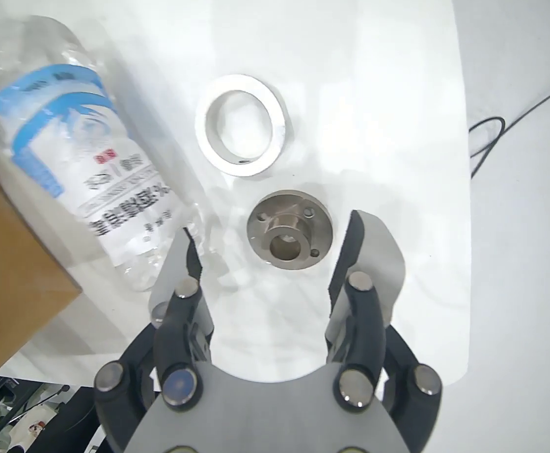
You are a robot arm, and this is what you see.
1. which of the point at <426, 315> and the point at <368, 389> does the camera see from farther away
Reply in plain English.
When the point at <426, 315> and the point at <368, 389> are compared by camera distance, the farther is the point at <426, 315>.
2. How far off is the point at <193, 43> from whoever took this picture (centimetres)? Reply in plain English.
The image puts the point at <193, 43> at a depth of 11.9 centimeters.
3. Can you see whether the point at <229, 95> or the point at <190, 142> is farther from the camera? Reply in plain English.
Between the point at <229, 95> and the point at <190, 142>, the greater distance from the camera belongs to the point at <190, 142>.
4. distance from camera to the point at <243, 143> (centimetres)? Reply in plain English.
From the viewpoint of this photo, the point at <243, 143> is 14.0 centimeters away.
